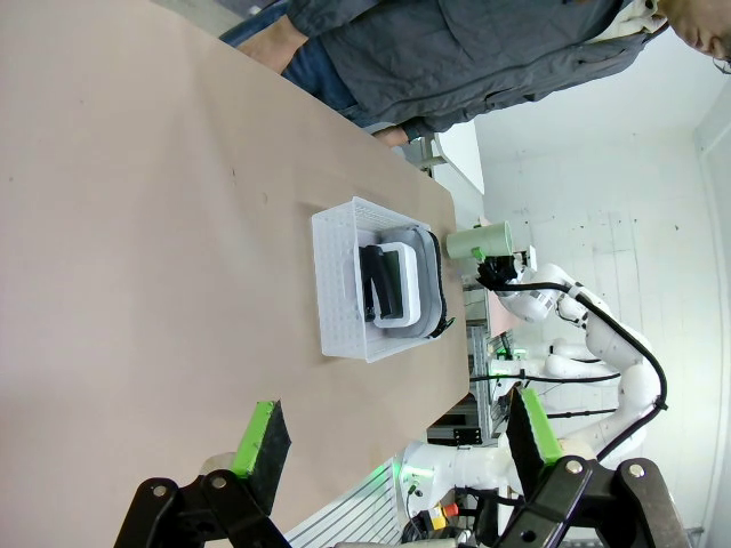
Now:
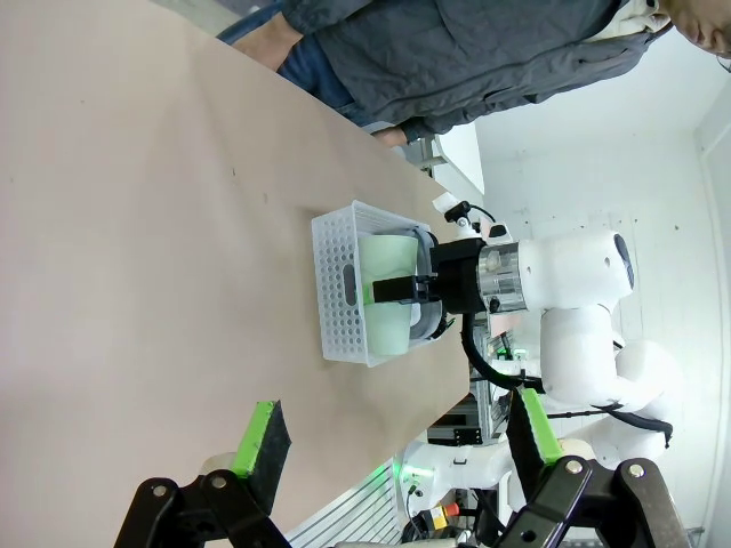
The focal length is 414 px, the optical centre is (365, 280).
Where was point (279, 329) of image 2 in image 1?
[279, 327]
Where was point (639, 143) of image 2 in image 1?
[638, 143]
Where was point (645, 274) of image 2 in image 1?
[645, 274]
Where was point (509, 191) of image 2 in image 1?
[509, 191]
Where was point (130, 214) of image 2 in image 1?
[130, 210]
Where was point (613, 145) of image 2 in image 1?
[613, 145]
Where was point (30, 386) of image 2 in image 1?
[29, 382]
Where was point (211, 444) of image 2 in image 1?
[211, 442]
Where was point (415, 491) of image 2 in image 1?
[414, 491]
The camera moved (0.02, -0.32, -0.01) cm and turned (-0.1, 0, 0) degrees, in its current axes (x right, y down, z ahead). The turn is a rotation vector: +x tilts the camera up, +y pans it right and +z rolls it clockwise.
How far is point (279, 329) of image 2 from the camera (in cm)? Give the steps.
In image 1: (279, 327)
Lens distortion: small
Corrected for the turn = (279, 327) rotated by (0.1, 0, 0) degrees = (279, 326)
Disparity in y = 326 - 329 = -3 px, too small to triangulate
Depth by eye ≈ 48.2 cm
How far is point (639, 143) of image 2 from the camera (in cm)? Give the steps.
In image 1: (638, 143)
Lens distortion: too large to triangulate
Depth by eye ≈ 274.4 cm
